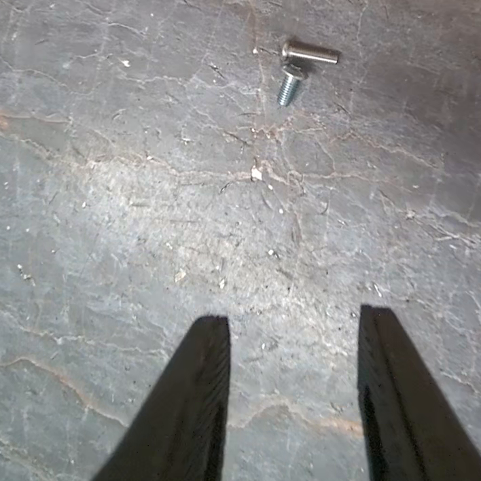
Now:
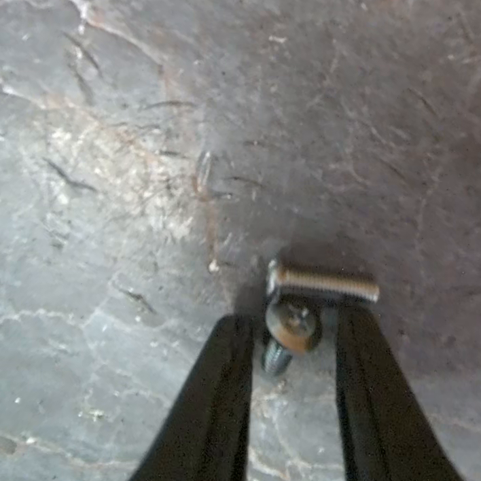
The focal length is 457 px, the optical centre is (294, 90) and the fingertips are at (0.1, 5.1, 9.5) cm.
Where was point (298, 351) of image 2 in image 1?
[296, 95]
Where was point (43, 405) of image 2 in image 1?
[159, 134]
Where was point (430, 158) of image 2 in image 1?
out of view
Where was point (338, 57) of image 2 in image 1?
out of view
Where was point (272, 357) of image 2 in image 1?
[283, 101]
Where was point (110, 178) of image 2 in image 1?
[208, 3]
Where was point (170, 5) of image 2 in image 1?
out of view
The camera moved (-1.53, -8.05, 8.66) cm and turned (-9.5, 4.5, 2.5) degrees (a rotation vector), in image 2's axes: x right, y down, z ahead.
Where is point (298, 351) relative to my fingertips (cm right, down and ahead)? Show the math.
Same point in image 1: (296, 95)
Lens distortion: small
Without the rotation = (296, 95) rotated by (9.5, -4.5, -2.5) degrees = (258, 19)
Shift in y = 19 − 351 = -332 px
Pixels from centre = 19 − 90 = -71 px
Depth = (focal length × move down − pixels from centre × move ahead) / shift = (457 × (-8.05) − (-71) × 8.66) / (-332) = (-3678.85 − (-614.86)) / (-332) = -3063.99 / (-332) = 9.2 cm
Right of the camera ≈ 0.1 cm
Down from the camera ≈ 4.9 cm
From the fingertips = (right, down, depth) − fingertips = (0.1, 4.9, 9.2) − (0.1, 5.1, 9.5) = (0.0, -0.2, -0.3) cm
If I closed now, would that point be between the fingertips? yes
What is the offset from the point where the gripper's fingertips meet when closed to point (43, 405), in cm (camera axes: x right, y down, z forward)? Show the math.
Same point in image 1: (159, 134)
Lens distortion: small
Without the rotation = (159, 134) rotated by (9.5, -4.5, -2.5) degrees = (120, 65)
Shift in y = 65 − 405 = -340 px
Pixels from centre = 65 − 90 = -25 px
Depth = (focal length × move down − pixels from centre × move ahead) / shift = (457 × (-8.05) − (-25) × 8.66) / (-340) = (-3678.85 − (-216.5)) / (-340) = -3462.35 / (-340) = 10.2 cm
Right of the camera ≈ -5.6 cm
Down from the camera ≈ 6.6 cm
From the fingertips = (right, down, depth) − fingertips = (-5.6, 6.6, 10.2) − (0.1, 5.1, 9.5) = (-5.7, 1.5, 0.7) cm
If I closed now, would that point be between the fingertips? no
